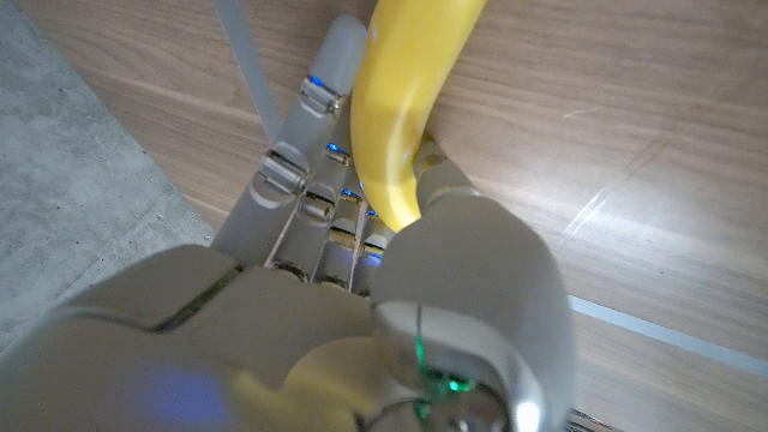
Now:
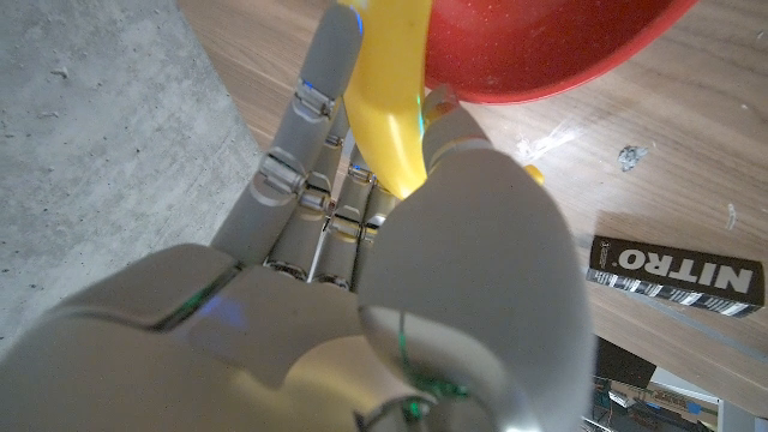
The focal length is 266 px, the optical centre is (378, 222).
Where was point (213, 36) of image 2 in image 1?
[67, 39]
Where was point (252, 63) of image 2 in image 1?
[122, 66]
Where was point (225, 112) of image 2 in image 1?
[141, 175]
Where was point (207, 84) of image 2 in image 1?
[95, 131]
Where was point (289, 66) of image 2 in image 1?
[155, 41]
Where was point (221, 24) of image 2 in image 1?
[53, 0]
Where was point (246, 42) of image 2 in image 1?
[93, 22]
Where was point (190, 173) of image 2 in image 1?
[63, 265]
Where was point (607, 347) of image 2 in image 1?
out of view
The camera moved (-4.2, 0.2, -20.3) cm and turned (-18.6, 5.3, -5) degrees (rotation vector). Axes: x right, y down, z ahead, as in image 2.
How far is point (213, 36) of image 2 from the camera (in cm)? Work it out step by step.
Match in image 1: (67, 39)
Lens distortion: small, but non-square pixels can throw off triangulation
Depth by eye ≈ 33.7 cm
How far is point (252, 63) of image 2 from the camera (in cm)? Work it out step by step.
Match in image 1: (122, 66)
Lens distortion: small, but non-square pixels can throw off triangulation
Depth by eye ≈ 34.5 cm
